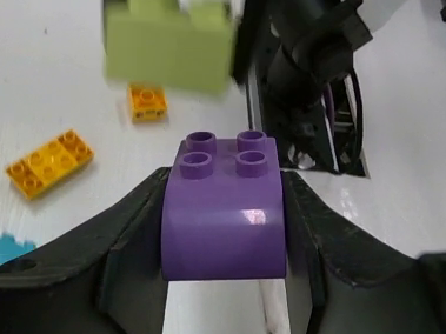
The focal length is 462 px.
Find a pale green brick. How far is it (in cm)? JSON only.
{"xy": [170, 50], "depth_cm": 11.6}
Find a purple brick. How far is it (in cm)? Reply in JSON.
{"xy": [223, 230], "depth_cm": 11.5}
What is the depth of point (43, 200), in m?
0.368
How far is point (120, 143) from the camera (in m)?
0.416
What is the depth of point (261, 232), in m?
0.115
